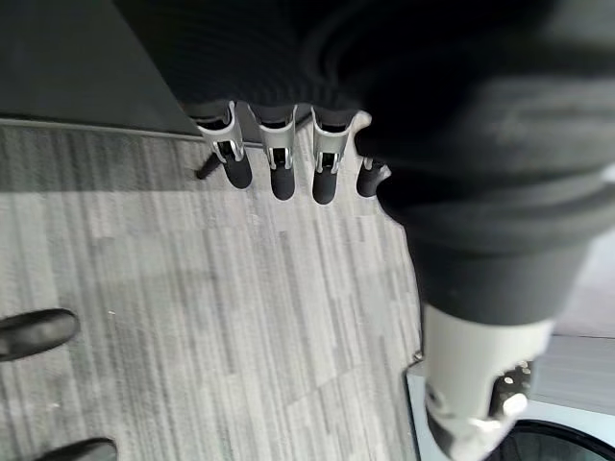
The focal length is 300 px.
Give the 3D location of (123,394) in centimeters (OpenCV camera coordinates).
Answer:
(-36.3, 27.8, 58.2)

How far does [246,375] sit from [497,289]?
76.0cm

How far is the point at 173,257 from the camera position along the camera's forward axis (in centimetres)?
67.7

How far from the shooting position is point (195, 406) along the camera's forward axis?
2.153 feet

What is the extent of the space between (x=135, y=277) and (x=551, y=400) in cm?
101.0

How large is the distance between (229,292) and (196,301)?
0.08 metres

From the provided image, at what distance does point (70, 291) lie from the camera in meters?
0.56

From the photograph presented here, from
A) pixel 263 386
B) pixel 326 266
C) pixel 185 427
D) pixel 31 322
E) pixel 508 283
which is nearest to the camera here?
pixel 508 283

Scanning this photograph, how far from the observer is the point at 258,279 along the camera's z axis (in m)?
0.80

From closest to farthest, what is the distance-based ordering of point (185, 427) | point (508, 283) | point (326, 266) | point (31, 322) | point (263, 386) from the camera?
1. point (508, 283)
2. point (31, 322)
3. point (185, 427)
4. point (263, 386)
5. point (326, 266)

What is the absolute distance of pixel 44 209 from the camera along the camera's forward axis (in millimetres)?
553

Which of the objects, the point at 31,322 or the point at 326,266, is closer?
the point at 31,322

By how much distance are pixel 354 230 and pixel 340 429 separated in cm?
62.2

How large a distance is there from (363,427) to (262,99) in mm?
1053

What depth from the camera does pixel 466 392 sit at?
94 millimetres

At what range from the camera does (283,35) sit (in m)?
0.06

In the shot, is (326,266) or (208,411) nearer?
(208,411)

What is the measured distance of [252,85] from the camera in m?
0.08

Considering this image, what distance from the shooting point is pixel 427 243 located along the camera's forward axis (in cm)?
7.6

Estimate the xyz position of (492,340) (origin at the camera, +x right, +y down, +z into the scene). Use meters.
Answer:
(0.048, 0.025, 0.081)

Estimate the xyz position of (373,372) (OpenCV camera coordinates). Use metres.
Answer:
(0.196, 0.407, 1.000)

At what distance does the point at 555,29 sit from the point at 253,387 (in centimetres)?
81.5
